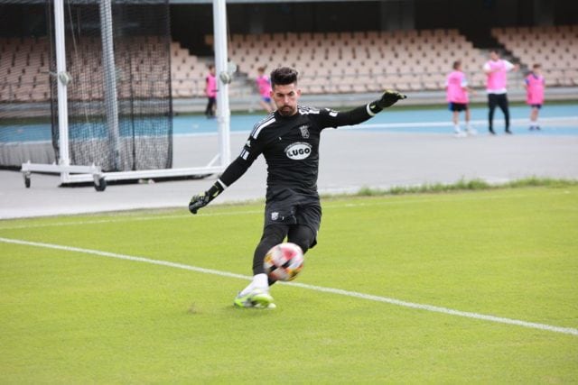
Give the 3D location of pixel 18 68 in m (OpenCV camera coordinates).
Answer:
(-5.13, -2.37, 19.86)

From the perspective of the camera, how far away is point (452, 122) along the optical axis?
3472cm

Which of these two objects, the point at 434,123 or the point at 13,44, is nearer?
the point at 13,44

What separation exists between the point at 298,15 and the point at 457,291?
46.7m

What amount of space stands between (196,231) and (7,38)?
8.83m

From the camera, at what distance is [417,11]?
5547 centimetres

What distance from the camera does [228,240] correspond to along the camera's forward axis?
11.7 meters

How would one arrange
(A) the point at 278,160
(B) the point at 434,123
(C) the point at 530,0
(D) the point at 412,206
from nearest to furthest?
(A) the point at 278,160 < (D) the point at 412,206 < (B) the point at 434,123 < (C) the point at 530,0

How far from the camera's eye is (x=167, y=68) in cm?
1811

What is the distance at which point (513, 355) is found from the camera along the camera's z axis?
6.39m

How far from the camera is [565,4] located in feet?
184

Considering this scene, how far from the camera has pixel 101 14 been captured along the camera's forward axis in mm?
17594

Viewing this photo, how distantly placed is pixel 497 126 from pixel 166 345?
25.3 meters

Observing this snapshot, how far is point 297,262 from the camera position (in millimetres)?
7715

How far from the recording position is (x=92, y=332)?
7.27m

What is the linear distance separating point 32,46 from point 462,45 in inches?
1390

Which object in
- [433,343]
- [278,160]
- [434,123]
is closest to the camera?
[433,343]

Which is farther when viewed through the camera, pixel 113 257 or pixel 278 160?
pixel 113 257

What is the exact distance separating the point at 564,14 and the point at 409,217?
1815 inches

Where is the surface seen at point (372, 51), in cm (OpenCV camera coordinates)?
(404, -681, 5059)

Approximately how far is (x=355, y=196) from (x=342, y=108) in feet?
91.7

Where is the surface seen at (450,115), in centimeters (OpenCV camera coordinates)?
(594, -283, 3856)

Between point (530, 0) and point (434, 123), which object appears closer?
point (434, 123)
